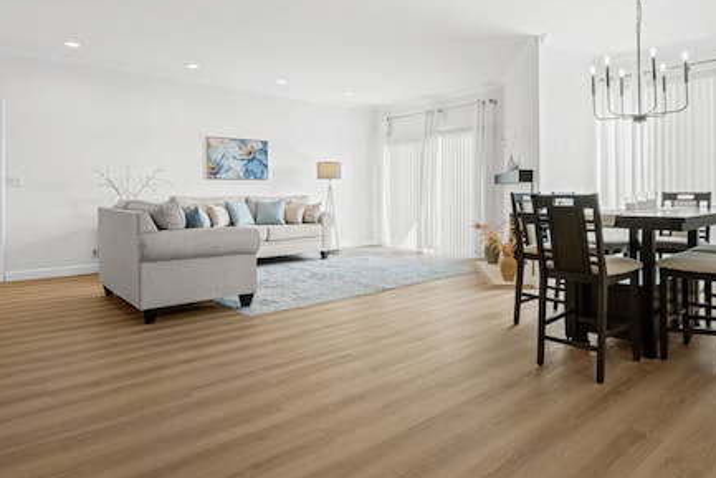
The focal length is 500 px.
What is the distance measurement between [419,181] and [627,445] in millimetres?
6827

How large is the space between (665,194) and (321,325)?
125 inches

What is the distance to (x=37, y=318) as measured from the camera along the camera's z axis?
4.19 meters

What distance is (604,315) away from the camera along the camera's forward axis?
7.84 feet

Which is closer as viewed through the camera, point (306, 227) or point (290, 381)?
point (290, 381)

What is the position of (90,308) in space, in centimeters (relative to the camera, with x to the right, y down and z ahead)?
(-226, 59, 453)

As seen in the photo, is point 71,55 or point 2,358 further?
point 71,55

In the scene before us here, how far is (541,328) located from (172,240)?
2769 millimetres

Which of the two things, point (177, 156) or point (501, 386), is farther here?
point (177, 156)

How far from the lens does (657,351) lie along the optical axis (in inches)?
108

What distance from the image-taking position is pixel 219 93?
7547 millimetres

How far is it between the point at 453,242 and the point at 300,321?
467 cm

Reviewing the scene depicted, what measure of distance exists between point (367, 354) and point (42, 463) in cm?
161

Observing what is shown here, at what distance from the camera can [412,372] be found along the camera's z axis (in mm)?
2639

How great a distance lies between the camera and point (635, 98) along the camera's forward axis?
529 centimetres

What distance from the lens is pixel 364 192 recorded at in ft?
30.3

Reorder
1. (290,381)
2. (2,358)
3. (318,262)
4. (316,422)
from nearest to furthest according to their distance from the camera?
(316,422) → (290,381) → (2,358) → (318,262)

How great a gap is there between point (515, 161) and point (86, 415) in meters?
5.25

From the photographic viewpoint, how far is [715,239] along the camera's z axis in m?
4.59

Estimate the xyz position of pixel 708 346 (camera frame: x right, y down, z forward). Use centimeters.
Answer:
(214, 66, 285)

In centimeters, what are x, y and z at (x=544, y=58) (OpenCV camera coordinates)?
(194, -186, 501)

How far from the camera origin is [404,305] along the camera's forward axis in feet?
14.1

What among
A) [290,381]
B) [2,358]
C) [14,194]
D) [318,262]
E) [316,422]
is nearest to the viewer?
[316,422]
